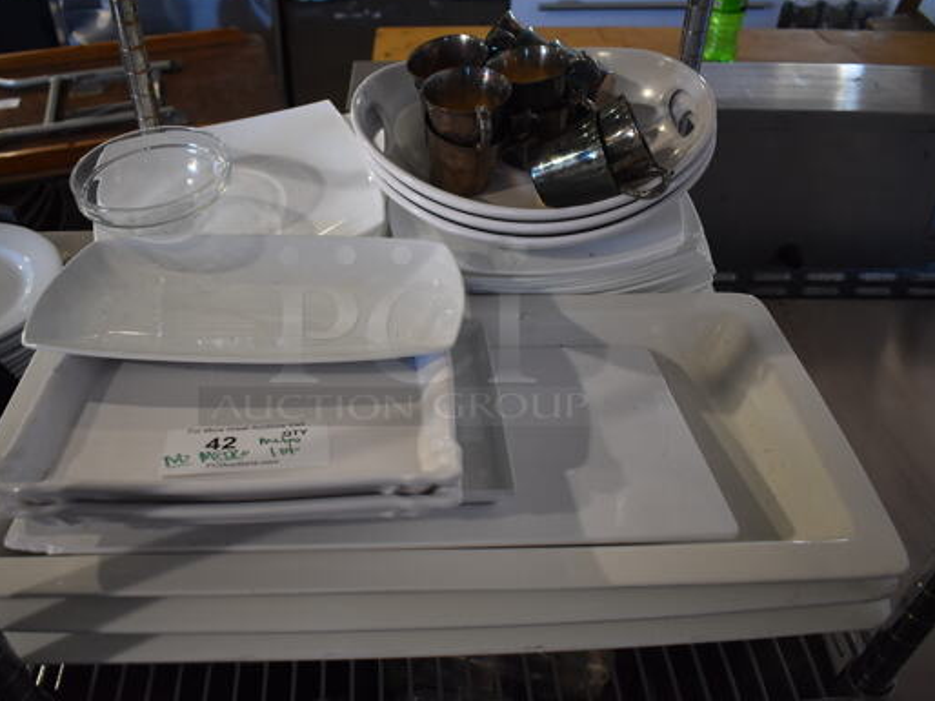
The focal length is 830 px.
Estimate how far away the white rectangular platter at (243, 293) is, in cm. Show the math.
Edges: (37, 301), (466, 298)
Physical span ≈ 33.7 cm
Apparent span = √((466 - 37)² + (301 - 298)²) = 429 px
Distance = focal length × physical span / apparent span = 830 × 33.7 / 429 = 65.2 cm
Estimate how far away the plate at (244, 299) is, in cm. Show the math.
Edges: (37, 299), (465, 299)
Physical span ≈ 33.6 cm
Apparent span = 465 - 37 = 428 px
Distance = focal length × physical span / apparent span = 830 × 33.6 / 428 = 65.2 cm
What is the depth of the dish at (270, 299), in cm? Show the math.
Edges: (36, 302), (465, 302)
Physical span ≈ 33.7 cm
Apparent span = 465 - 36 = 429 px
Distance = focal length × physical span / apparent span = 830 × 33.7 / 429 = 65.2 cm
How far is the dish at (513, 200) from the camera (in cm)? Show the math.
Edges: (368, 155), (718, 130)
Physical span ≈ 33.0 cm
Apparent span = √((718 - 368)² + (155 - 130)²) = 351 px
Distance = focal length × physical span / apparent span = 830 × 33.0 / 351 = 78.0 cm
